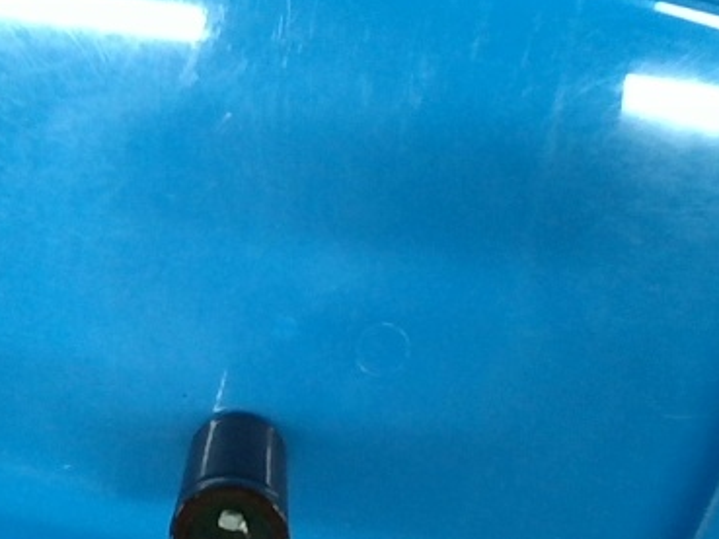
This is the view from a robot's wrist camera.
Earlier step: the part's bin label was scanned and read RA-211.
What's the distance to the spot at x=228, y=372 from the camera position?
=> 22.1 centimeters or so.
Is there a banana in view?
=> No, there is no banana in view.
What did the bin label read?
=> RA-211
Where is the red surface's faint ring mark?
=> The surface with the faint ring mark is blue, not red, and the ring is right of the centre, below the middle.
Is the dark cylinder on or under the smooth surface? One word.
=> On
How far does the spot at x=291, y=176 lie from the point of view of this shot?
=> That's 20.9 centimeters.
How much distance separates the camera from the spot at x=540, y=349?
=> Roughly 22.9 centimeters from the viewpoint.
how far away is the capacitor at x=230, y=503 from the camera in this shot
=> That's 18.4 centimeters.
